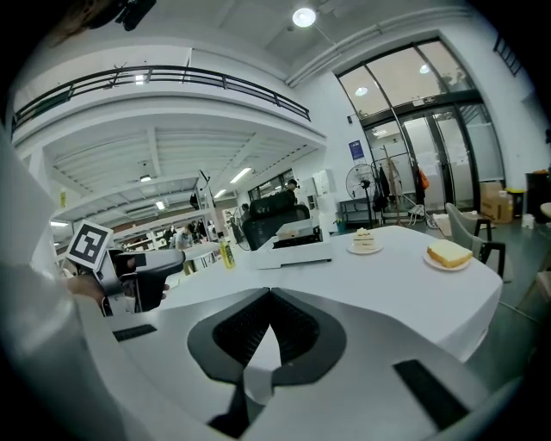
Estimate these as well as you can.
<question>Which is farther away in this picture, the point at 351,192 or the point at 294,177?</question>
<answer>point at 294,177</answer>
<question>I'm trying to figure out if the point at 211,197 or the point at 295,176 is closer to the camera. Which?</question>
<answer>point at 211,197</answer>
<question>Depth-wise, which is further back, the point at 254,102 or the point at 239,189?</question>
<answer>point at 239,189</answer>
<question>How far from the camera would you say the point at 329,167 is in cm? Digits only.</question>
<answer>331</answer>
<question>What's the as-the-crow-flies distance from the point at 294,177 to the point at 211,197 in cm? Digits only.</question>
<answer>355</answer>
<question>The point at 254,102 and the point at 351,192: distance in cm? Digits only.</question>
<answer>284</answer>
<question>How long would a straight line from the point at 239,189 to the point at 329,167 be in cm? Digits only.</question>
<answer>321</answer>
